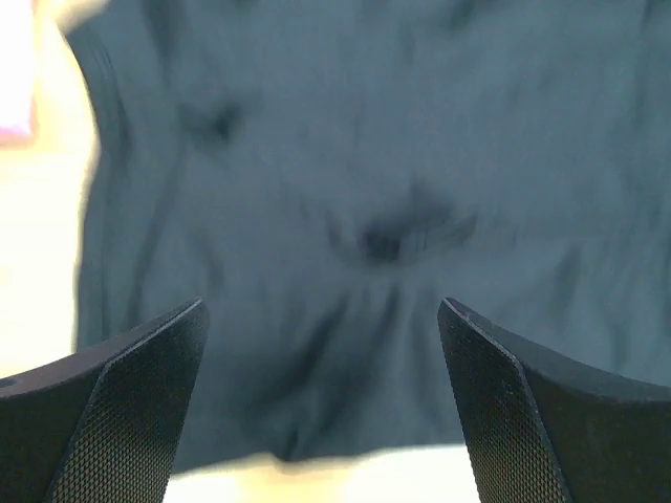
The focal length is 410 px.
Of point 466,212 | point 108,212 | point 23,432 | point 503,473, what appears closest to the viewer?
point 23,432

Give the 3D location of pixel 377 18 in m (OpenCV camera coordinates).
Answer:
(0.023, -0.138, 0.236)

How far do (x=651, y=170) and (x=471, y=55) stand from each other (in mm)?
128

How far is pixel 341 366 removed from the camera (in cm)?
20.4

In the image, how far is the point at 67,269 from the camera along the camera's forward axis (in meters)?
0.20

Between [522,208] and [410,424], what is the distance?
13.3cm

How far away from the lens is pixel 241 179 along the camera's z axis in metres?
0.21

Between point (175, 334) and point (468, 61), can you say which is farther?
point (468, 61)

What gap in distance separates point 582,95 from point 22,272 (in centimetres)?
32.0

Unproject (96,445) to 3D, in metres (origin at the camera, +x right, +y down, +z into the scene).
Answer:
(-0.049, 0.038, 0.082)

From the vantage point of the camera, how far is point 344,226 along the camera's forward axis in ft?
0.71

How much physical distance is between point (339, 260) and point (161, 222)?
0.298 feet

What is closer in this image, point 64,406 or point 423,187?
point 64,406

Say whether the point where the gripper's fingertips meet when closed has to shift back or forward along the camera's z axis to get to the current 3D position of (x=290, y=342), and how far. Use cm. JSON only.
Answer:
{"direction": "forward", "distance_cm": 5.4}

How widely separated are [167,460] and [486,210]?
191 millimetres

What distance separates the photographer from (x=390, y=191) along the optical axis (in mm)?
222

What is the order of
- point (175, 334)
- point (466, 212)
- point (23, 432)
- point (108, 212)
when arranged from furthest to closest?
point (466, 212) → point (108, 212) → point (175, 334) → point (23, 432)

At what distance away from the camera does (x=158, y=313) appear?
0.649 ft

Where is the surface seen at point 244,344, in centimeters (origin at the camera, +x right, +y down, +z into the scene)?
(-4.6, 4.3, 20.0)

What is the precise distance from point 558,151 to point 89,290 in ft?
0.86

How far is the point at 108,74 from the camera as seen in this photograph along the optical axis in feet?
0.70

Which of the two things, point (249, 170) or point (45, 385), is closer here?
point (45, 385)

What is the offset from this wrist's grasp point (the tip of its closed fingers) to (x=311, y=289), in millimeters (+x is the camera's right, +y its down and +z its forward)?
(-7, -2, 59)

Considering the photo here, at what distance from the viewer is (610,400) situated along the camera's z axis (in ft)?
0.19

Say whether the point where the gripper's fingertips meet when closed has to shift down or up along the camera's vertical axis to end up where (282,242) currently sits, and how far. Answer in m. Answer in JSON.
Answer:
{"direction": "up", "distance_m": 0.026}

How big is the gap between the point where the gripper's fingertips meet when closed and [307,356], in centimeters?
6.3

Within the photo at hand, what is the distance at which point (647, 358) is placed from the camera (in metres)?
0.22
